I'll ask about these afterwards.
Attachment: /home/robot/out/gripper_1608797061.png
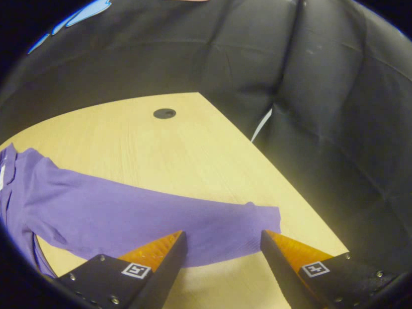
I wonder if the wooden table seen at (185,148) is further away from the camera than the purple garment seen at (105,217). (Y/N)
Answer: Y
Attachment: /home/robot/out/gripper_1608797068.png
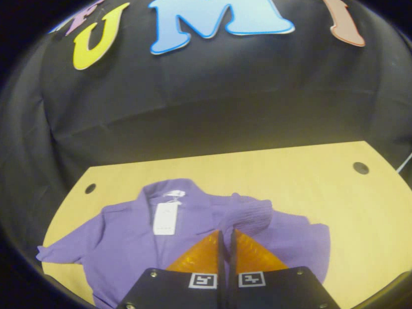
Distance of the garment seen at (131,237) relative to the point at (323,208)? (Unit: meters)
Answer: 0.394 m
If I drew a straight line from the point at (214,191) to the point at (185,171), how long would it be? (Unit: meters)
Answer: 0.124 m
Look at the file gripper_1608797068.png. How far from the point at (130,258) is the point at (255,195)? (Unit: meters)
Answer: 0.299 m
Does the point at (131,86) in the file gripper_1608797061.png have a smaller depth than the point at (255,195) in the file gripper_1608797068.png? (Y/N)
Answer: N
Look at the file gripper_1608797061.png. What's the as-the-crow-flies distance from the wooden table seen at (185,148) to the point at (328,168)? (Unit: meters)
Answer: 0.430 m
